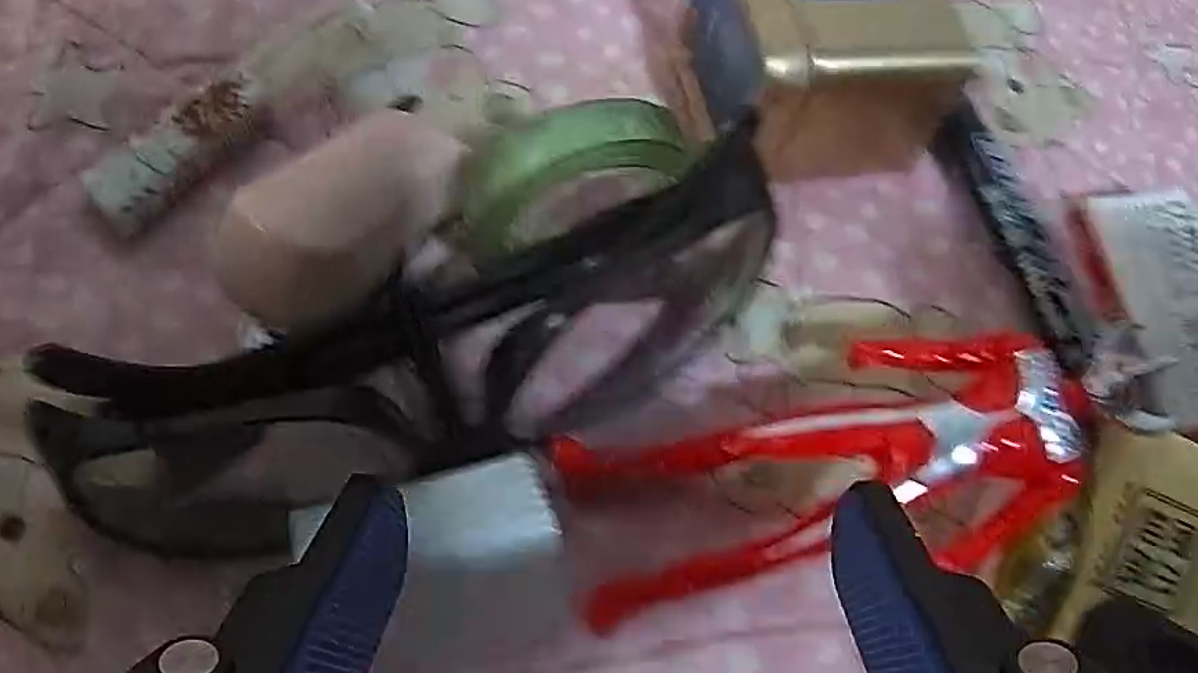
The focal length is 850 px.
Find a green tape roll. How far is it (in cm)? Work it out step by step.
Pixel: (545, 175)
Edges: (455, 213), (674, 118)
Size in the image = √((674 - 455)² + (213 - 118)²) = 239 px
Actual size ≈ 4.5 cm
Distance = focal length · actual size / size in the image = 850 · 4.5 / 239 = 16.0 cm
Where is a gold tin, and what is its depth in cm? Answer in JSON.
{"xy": [836, 32], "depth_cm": 16.5}
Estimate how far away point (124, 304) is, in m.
0.159
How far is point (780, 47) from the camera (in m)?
0.161
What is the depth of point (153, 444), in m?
0.114
